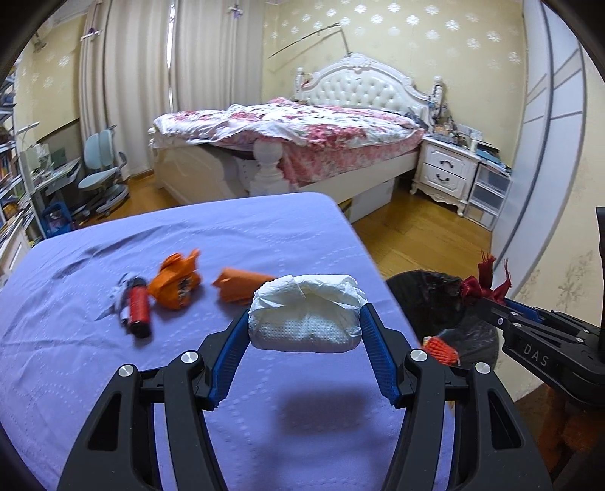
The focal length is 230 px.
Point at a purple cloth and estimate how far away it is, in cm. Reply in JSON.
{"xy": [226, 246], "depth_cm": 28.0}
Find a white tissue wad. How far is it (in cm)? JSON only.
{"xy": [306, 313], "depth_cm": 11.1}
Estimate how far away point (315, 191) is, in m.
0.95
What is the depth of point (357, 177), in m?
1.14
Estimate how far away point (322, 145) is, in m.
0.78
